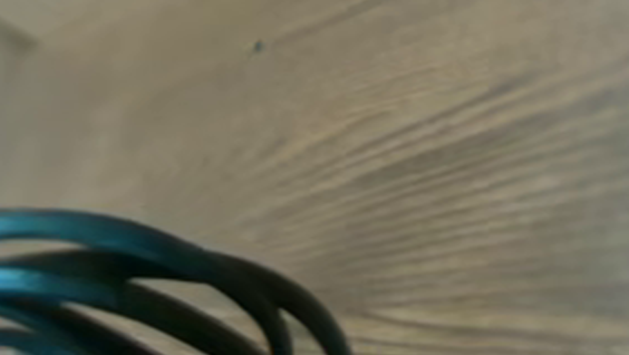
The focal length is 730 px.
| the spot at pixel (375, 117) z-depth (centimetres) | 44.1 |
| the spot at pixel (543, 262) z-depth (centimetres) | 32.0 |
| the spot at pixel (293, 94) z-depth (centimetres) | 51.3 |
